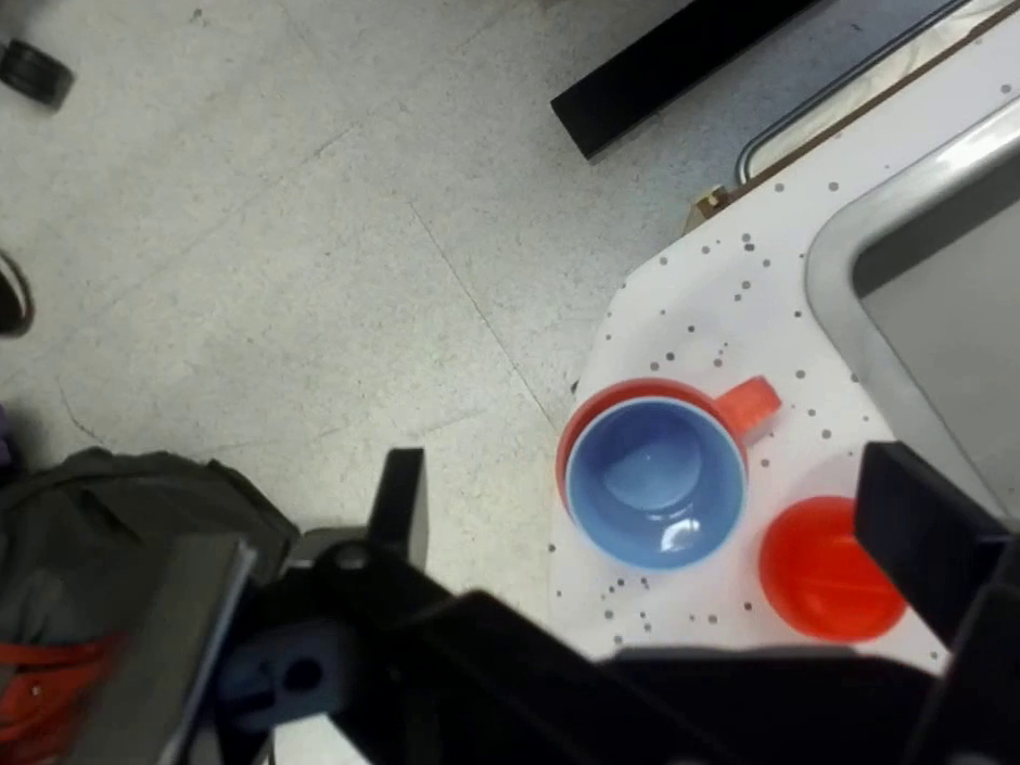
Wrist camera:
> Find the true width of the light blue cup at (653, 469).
5.5 centimeters
